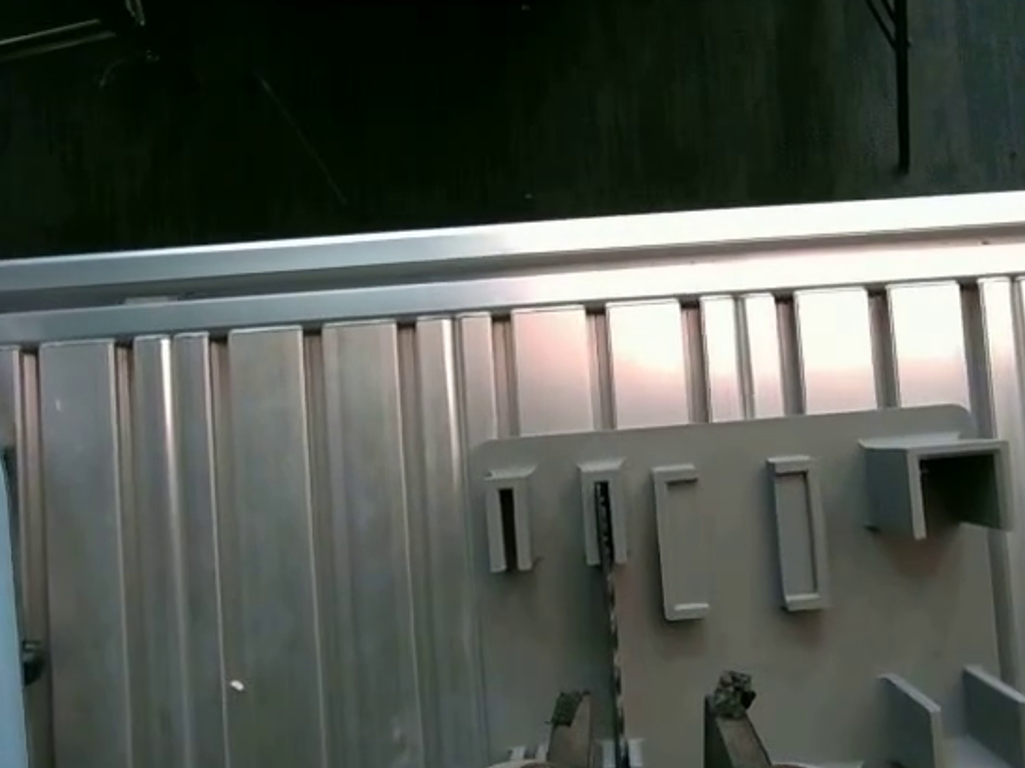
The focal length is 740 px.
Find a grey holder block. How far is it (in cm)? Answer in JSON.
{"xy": [939, 492], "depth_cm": 30.3}
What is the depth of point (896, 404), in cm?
31.2
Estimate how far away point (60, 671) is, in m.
0.300
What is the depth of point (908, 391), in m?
0.311
